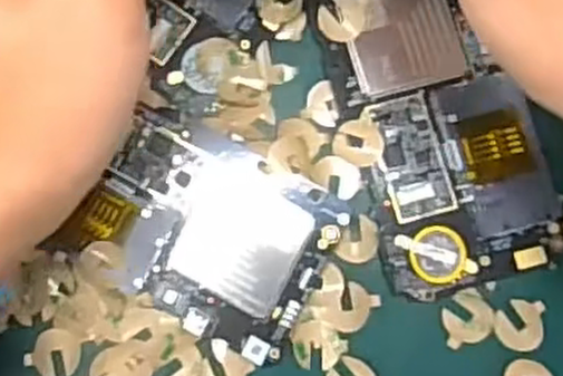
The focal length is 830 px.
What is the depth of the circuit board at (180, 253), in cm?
30.6
